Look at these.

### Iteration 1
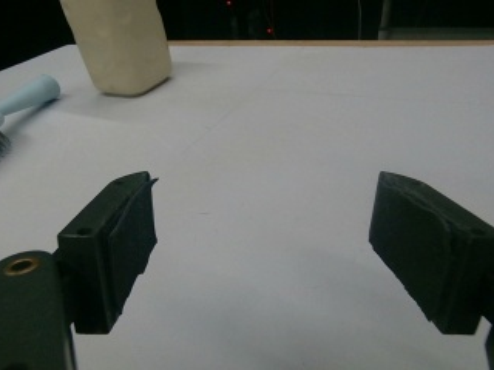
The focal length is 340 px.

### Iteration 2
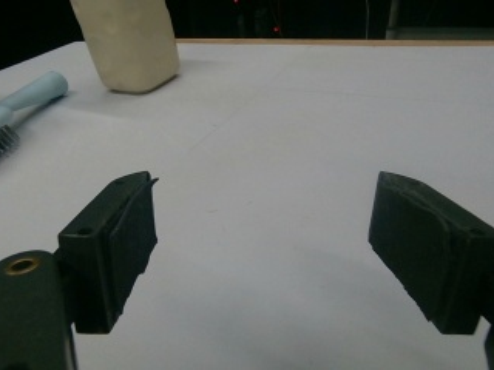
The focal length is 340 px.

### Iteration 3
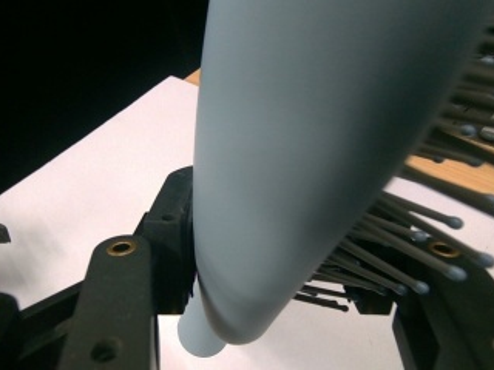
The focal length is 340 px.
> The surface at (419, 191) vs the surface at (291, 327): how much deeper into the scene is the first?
Approximately 2.6 in
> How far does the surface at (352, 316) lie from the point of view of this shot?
Approximately 11.1 in
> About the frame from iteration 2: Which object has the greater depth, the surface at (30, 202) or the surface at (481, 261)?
The surface at (30, 202)
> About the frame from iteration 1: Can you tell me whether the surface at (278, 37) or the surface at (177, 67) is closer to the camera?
The surface at (177, 67)
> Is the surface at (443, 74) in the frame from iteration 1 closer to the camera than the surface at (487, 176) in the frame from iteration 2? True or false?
False
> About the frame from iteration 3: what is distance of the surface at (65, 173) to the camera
Approximately 18.6 in
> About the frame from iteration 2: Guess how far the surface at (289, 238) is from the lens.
Approximately 7.1 in
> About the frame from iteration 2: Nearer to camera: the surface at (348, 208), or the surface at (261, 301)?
The surface at (261, 301)
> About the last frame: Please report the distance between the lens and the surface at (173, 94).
Approximately 21.9 in
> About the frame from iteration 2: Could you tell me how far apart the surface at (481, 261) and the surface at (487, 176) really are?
Approximately 6.5 in
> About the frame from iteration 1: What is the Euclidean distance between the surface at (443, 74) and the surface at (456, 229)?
Approximately 12.4 in
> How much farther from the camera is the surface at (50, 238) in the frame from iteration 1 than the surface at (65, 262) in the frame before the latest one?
5.4 in
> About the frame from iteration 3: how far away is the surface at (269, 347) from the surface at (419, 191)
Approximately 8.5 in
